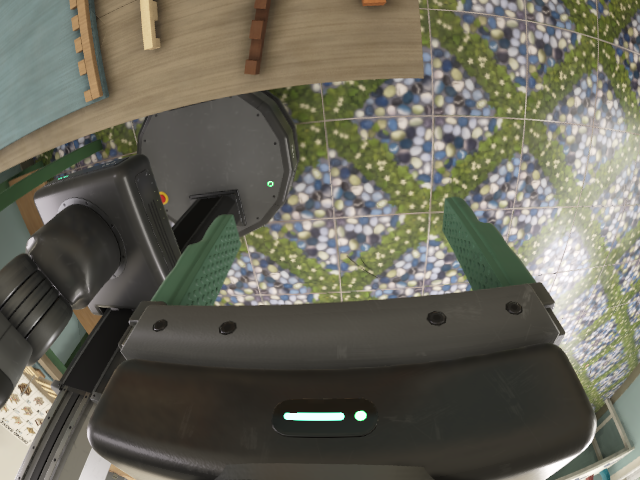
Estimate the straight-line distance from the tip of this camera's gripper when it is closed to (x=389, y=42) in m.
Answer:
0.233

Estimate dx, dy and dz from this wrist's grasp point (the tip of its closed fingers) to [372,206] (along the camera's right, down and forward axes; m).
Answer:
(0.201, -0.125, 1.087)

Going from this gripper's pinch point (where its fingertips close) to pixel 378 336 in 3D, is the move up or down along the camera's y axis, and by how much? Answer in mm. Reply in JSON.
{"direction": "down", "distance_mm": 31}

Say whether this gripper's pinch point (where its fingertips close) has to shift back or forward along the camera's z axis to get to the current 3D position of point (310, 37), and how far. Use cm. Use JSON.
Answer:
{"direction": "forward", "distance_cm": 11.5}

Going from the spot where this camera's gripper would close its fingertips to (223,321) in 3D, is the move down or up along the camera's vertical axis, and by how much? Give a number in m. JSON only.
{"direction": "down", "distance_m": 0.030}

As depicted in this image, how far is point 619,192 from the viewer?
1092 millimetres

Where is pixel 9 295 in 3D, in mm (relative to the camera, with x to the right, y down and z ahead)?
(-373, 67, 242)

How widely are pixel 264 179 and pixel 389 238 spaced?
62.6 cm

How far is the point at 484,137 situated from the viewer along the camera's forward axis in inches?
41.75

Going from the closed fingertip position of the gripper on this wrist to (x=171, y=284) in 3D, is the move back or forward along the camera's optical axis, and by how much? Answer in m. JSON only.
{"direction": "back", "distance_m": 0.051}

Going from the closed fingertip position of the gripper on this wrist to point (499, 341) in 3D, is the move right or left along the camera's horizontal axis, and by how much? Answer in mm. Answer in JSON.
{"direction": "right", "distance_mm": 29}

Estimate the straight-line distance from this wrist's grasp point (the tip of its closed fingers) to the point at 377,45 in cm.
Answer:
22.9

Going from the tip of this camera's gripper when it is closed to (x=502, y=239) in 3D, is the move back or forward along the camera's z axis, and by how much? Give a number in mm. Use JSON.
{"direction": "back", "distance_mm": 50}

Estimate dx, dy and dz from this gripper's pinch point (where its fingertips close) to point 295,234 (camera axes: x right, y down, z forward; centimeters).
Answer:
(-11.4, -1.4, 117.7)

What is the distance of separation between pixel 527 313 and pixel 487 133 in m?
1.231

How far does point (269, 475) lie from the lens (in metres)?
0.038

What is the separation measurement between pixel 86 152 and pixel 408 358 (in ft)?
4.826

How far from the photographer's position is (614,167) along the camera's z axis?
3.386 ft

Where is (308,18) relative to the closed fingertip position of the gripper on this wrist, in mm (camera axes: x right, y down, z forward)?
(-22, -217, 104)

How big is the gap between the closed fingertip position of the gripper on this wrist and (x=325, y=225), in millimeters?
1147
